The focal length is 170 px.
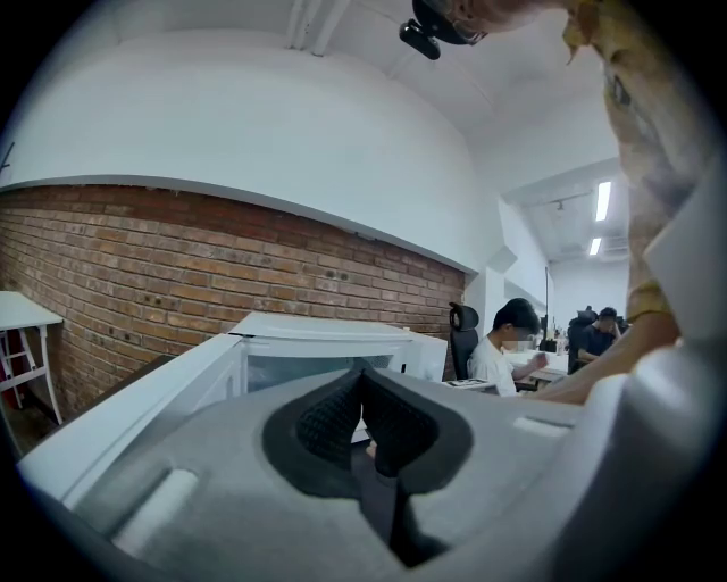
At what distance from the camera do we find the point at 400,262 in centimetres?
98.5

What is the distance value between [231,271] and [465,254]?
1.36 m

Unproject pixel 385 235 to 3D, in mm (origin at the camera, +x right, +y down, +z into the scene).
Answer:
(109, -264, 822)

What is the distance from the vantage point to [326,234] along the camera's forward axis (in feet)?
2.56

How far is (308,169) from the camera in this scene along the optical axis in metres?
0.62

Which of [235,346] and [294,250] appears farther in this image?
[294,250]

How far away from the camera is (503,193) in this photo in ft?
3.68

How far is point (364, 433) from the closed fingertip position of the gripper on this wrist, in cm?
33.0

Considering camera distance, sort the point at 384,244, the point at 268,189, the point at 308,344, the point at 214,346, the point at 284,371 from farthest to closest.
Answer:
the point at 384,244
the point at 268,189
the point at 284,371
the point at 308,344
the point at 214,346

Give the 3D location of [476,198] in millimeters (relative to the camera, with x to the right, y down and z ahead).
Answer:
(1019, -822, 1280)

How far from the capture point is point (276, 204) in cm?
60.5

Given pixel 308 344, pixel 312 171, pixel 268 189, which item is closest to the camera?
pixel 308 344

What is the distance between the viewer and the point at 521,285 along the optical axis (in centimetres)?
163.6

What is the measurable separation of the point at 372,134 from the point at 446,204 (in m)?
0.66

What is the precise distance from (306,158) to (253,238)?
40.9 centimetres

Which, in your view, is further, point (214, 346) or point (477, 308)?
point (477, 308)

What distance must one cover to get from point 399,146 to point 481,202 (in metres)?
0.87

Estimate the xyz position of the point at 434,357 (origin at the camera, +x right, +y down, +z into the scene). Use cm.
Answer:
(16.1, 15.6, 36.0)

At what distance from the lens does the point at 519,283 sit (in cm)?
159.1

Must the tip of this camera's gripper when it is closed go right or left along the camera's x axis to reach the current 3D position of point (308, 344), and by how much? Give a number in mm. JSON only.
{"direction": "left", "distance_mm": 98}

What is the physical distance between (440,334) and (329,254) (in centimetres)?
92.3

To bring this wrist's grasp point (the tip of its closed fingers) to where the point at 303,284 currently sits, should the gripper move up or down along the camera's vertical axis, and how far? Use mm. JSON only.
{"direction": "up", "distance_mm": 73}

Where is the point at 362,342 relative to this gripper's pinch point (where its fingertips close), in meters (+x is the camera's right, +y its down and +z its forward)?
(-0.009, 0.048, 0.205)

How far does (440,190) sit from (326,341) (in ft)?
3.98

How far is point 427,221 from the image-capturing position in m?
0.93

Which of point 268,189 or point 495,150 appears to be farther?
point 495,150

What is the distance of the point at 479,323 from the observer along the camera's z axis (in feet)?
3.75
